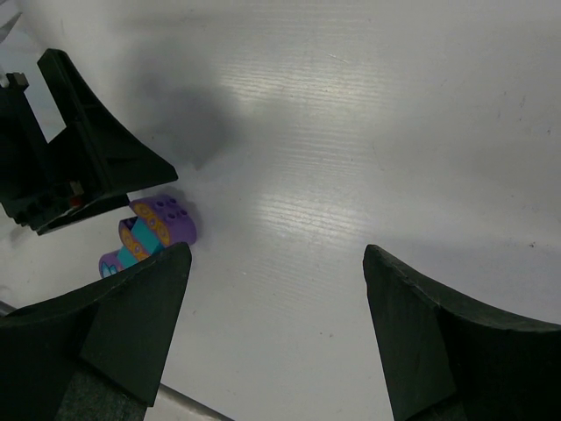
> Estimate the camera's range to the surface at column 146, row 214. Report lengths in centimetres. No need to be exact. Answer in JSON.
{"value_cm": 31}
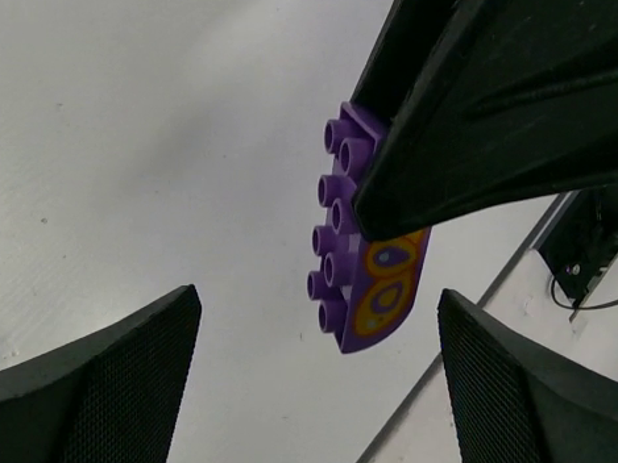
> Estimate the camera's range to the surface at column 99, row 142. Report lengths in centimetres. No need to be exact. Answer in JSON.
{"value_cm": 30}
